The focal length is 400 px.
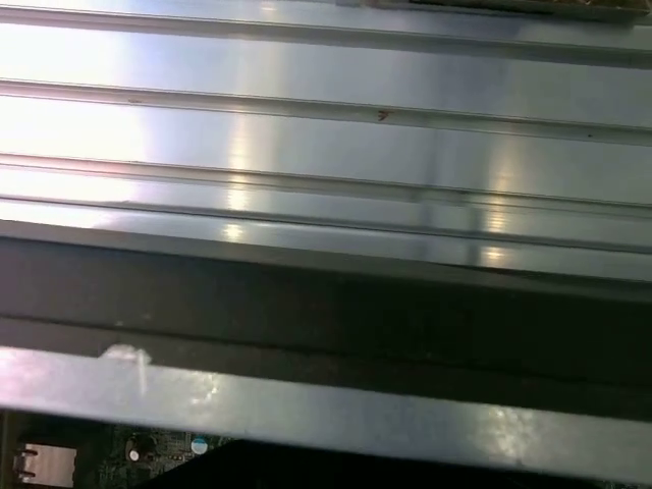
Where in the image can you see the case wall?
(326, 307)

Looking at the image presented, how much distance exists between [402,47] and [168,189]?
150 mm

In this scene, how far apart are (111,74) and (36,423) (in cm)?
18.0

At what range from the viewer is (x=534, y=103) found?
21.3 centimetres

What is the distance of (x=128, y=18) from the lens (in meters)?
0.22

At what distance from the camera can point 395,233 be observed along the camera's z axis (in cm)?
22.1

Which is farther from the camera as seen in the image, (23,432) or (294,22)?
(294,22)

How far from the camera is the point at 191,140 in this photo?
0.22m

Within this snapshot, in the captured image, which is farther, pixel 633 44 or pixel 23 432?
pixel 633 44

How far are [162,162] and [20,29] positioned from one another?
4.23 inches

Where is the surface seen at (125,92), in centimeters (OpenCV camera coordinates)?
(-11.1, -8.8, 22.2)

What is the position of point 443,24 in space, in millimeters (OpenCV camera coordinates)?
(63, -120, 214)

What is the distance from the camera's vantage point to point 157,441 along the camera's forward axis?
0.647 ft

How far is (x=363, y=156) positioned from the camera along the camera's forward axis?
21.9cm

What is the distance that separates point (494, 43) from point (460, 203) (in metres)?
0.09

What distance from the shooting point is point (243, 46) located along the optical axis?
0.715 feet

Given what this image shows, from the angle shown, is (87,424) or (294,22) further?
(294,22)

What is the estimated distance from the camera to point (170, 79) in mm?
220
